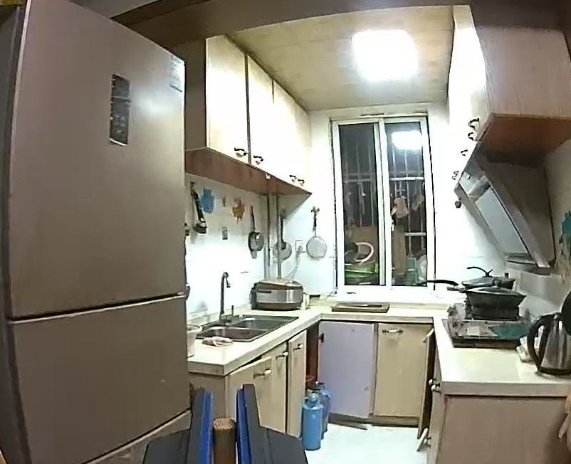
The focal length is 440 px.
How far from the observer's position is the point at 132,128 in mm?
998

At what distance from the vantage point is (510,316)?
1799mm

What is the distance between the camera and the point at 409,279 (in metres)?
3.319

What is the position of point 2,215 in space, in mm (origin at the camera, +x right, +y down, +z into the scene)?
(-527, -45, 704)

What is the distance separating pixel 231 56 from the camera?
2.088 m

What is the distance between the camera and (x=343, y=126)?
135.94 inches

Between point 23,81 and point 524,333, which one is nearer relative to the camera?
point 23,81

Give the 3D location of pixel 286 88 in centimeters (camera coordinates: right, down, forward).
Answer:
(2.8, -98.3, 290.3)

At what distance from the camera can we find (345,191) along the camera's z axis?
11.338ft

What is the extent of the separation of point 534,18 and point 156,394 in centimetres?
172.5

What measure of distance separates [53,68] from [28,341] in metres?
0.559

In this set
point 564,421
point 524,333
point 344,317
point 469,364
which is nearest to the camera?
point 564,421

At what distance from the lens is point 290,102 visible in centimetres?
295.1

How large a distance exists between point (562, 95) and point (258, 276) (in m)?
2.461

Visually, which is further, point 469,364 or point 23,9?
point 469,364

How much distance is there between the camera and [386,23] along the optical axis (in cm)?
199.8

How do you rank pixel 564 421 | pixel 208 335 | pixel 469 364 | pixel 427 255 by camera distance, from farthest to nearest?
pixel 427 255
pixel 208 335
pixel 469 364
pixel 564 421

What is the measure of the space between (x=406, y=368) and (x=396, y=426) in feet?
1.431

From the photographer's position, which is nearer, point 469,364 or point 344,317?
point 469,364

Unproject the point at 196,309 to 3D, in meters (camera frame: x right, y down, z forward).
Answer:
(-0.491, 0.432, 2.381)

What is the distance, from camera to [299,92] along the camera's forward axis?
117.68 inches

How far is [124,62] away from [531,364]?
1.679 meters

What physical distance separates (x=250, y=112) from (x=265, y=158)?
285 mm
